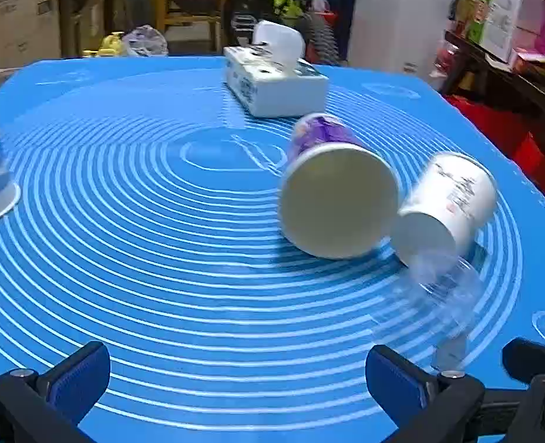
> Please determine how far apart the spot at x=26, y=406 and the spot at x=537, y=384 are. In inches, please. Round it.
Looks like 4 inches.
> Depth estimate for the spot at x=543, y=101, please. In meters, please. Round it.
The spot at x=543, y=101 sits about 0.81 meters away.
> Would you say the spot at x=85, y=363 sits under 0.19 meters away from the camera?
yes
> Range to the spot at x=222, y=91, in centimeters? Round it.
Estimated at 54 centimeters.
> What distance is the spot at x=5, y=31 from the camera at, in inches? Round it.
Close to 35 inches.
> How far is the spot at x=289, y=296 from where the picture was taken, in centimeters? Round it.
About 27 centimeters.
